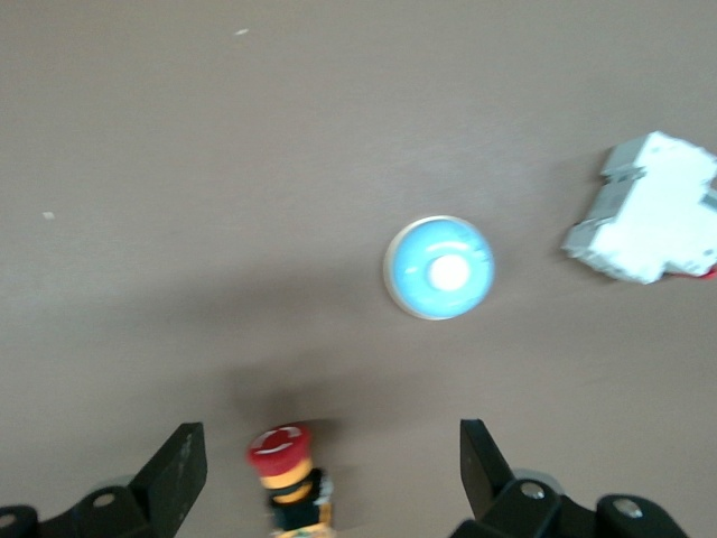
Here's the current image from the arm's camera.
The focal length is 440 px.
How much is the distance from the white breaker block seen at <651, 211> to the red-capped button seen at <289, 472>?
25.6 cm

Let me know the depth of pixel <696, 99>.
27.0 cm

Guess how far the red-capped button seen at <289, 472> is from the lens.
25.5 cm

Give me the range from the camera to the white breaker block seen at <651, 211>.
24.1 cm

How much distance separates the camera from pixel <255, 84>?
26.8 cm

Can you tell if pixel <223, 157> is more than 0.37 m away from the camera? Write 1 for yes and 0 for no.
0

